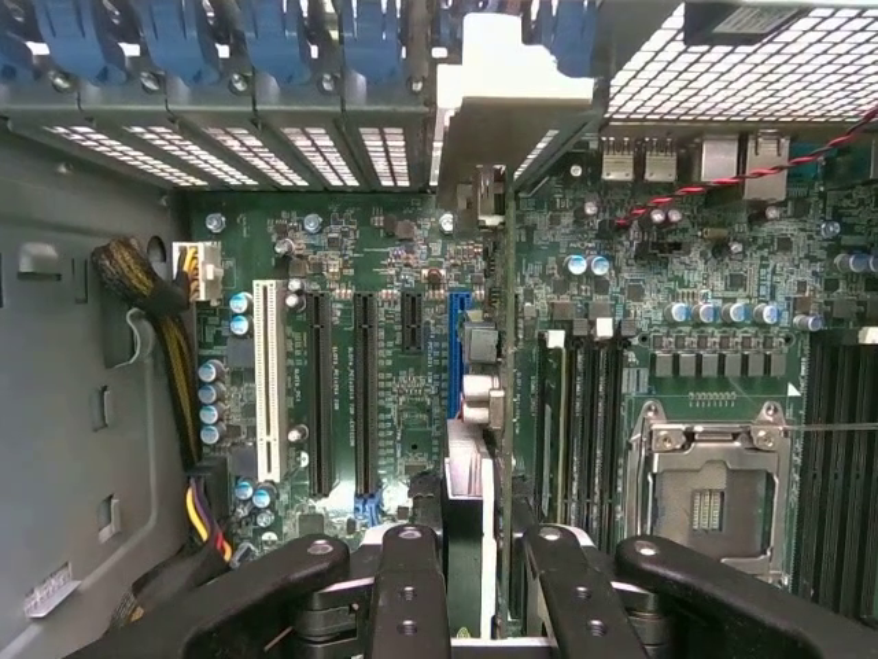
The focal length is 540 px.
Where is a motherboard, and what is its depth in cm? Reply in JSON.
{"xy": [668, 323], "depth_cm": 24.0}
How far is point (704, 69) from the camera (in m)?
0.151
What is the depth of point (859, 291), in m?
0.242
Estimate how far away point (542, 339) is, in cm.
23.7
